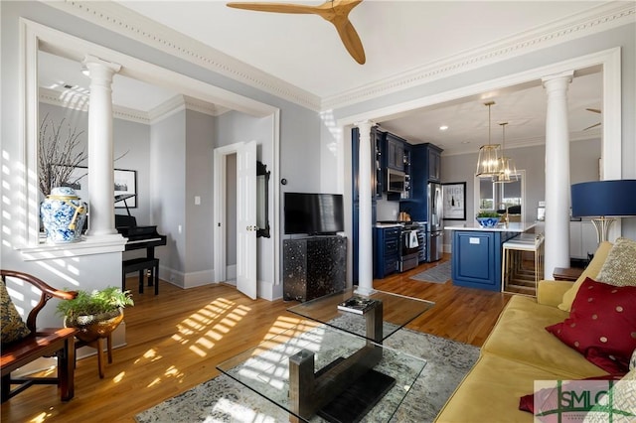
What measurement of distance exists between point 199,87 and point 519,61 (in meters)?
3.28

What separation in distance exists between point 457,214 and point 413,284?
4.10 metres

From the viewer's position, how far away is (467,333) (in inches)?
111

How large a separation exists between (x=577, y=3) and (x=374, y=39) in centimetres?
167

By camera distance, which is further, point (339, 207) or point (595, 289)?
point (339, 207)

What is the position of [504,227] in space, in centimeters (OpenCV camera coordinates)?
(307, 27, 476)

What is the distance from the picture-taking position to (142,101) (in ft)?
15.0

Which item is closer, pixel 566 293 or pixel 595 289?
pixel 595 289

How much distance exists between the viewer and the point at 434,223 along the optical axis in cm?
685

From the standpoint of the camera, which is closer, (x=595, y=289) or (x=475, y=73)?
(x=595, y=289)

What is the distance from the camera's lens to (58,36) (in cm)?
221

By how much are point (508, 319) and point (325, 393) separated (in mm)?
1301

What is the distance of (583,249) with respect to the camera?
615 centimetres

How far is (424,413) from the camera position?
171cm

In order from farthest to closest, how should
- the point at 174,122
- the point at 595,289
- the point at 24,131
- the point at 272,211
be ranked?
the point at 174,122 → the point at 272,211 → the point at 24,131 → the point at 595,289

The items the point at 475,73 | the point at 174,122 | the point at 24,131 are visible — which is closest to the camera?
the point at 24,131

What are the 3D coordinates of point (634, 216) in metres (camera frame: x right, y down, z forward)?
(2.50, 0.04, 2.28)

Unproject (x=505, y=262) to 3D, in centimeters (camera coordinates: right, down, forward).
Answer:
(278, 76, 428)

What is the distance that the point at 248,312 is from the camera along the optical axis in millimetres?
3428

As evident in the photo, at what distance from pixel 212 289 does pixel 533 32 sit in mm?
4933

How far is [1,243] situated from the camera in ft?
6.54

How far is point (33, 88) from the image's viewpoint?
2111 millimetres

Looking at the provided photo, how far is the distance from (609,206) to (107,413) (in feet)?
11.9
